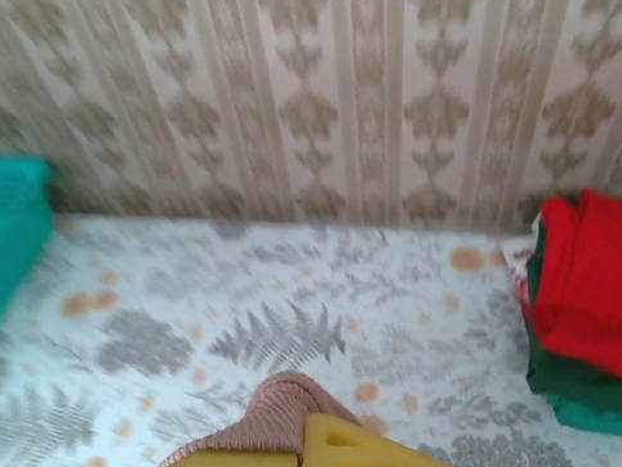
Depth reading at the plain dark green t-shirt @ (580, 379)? 43.4 centimetres.
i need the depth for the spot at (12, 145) 68.9 centimetres.
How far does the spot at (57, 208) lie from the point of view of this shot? 78.0 centimetres.
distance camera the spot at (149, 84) 58.1 centimetres.
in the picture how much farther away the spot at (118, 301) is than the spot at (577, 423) 18.1 centimetres.
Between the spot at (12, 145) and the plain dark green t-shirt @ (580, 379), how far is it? 74.2 centimetres.
